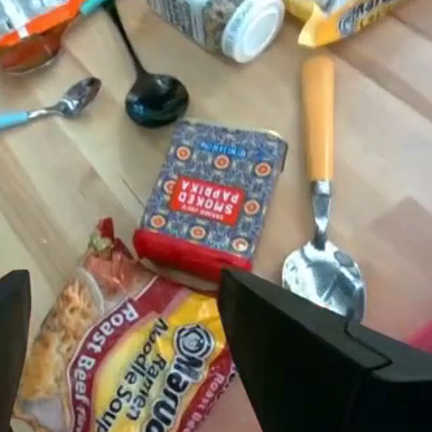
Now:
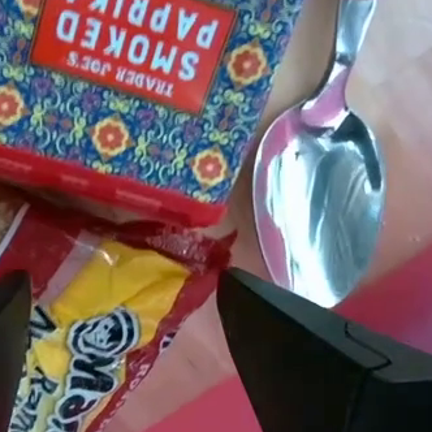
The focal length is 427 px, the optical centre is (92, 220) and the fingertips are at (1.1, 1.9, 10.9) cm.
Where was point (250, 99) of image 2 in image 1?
[255, 219]
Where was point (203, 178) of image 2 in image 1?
[237, 248]
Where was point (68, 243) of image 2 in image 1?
[175, 291]
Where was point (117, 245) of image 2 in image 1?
[198, 294]
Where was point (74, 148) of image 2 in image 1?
[183, 236]
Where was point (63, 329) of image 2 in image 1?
[171, 330]
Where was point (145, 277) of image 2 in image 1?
[211, 311]
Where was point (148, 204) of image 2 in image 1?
[213, 256]
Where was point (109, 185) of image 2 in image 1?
[197, 248]
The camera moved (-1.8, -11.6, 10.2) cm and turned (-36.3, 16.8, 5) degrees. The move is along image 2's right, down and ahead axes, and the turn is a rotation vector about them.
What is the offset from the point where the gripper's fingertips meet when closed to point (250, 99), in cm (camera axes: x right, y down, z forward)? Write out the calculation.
Match in image 1: (255, 219)
Lens distortion: small
Corrected for the turn = (255, 219) rotated by (36.3, -16.8, -5) degrees = (126, -97)
Disparity in y = -97 - 99 = -196 px
Pixels from centre = -97 - 220 = -317 px
Depth = (focal length × move down - pixels from centre × move ahead) / disparity = (427 × (-11.6) - (-317) × 10.2) / (-196) = (-4953.2 - (-3233.4)) / (-196) = -1719.8 / (-196) = 8.8 cm
Right of the camera = (x - centre x) × depth / focal length = (250 - 92) × 8.8 / 427 = 3.3 cm
Down from the camera = (y - centre y) × depth / focal length = (99 - 220) × 8.8 / 427 = -2.5 cm
Offset = (right, down, depth) - fingertips = (3.3, -2.5, 8.8) - (1.1, 1.9, 10.9) = (2.2, -4.4, -2.1) cm
Between the fingers? no
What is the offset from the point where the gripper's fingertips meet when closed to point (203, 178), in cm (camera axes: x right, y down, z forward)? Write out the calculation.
Match in image 1: (237, 248)
Lens distortion: small
Corrected for the turn = (237, 248) rotated by (36.3, -16.8, -5) degrees = (105, -57)
Disparity in y = -57 - 178 = -235 px
Pixels from centre = -57 - 220 = -277 px
Depth = (focal length × move down - pixels from centre × move ahead) / disparity = (427 × (-11.6) - (-277) × 10.2) / (-235) = (-4953.2 - (-2825.4)) / (-235) = -2127.8 / (-235) = 9.1 cm
Right of the camera = (x - centre x) × depth / focal length = (203 - 92) × 9.1 / 427 = 2.4 cm
Down from the camera = (y - centre y) × depth / focal length = (178 - 220) × 9.1 / 427 = -0.9 cm
Offset = (right, down, depth) - fingertips = (2.4, -0.9, 9.1) - (1.1, 1.9, 10.9) = (1.3, -2.8, -1.8) cm
Between the fingers? no
